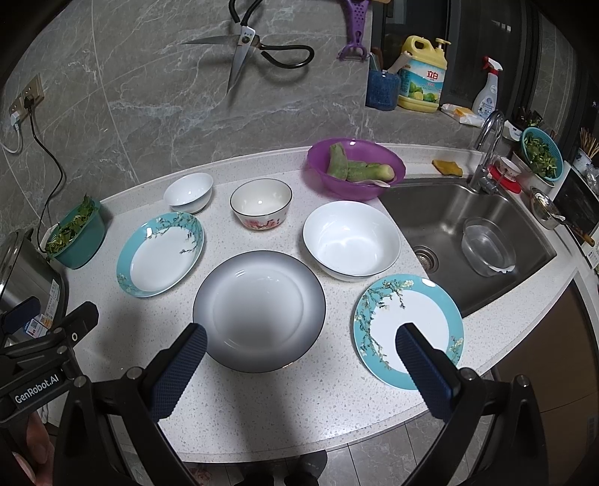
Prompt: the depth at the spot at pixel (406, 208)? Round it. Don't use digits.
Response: sixty-three centimetres

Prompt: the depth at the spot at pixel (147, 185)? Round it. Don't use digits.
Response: forty-five centimetres

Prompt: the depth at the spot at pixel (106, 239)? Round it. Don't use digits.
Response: forty-two centimetres

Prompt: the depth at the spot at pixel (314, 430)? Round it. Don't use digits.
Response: twenty-two centimetres

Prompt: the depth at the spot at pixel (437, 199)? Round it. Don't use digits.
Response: sixty-three centimetres

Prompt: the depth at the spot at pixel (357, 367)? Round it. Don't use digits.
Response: twenty-seven centimetres

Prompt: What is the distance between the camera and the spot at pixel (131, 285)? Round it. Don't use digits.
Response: thirty-four centimetres

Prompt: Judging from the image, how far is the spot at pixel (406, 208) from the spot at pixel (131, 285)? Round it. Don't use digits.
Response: seventy-two centimetres

